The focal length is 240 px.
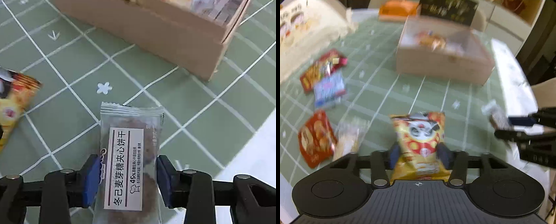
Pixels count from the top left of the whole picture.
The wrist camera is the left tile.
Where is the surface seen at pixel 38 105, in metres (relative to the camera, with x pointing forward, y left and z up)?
(0.214, 0.092, 0.005)

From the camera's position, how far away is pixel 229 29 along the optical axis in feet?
0.62

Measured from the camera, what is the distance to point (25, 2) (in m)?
0.30

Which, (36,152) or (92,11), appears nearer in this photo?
(36,152)

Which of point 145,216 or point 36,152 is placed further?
point 36,152

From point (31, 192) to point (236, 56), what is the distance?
0.794 ft

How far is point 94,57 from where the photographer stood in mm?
245

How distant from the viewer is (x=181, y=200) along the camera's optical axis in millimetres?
95

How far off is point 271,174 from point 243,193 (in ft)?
0.45

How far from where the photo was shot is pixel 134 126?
147 mm

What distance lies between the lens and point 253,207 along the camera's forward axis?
6.6 centimetres

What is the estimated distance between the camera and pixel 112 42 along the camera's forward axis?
254mm

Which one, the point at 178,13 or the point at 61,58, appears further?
the point at 61,58

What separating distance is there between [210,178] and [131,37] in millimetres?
190

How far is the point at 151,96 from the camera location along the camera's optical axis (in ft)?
0.73

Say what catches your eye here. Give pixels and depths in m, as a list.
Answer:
- biscuit packet (128,164): 0.135 m

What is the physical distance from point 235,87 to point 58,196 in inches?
8.04

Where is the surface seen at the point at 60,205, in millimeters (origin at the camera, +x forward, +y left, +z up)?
(70, 24, -29)
